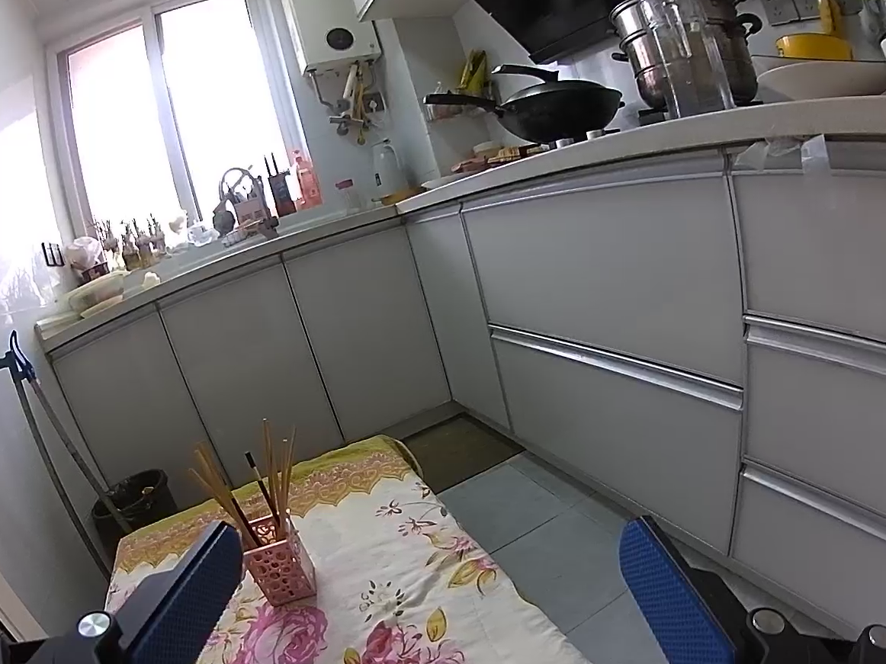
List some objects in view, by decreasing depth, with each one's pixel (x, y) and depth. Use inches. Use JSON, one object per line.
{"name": "brown floor mat", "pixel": [449, 453], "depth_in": 58.6}
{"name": "black trash bin", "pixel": [142, 498], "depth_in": 40.1}
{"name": "black frying pan", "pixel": [553, 109], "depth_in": 36.0}
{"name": "pink pen holder", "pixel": [284, 572], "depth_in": 21.9}

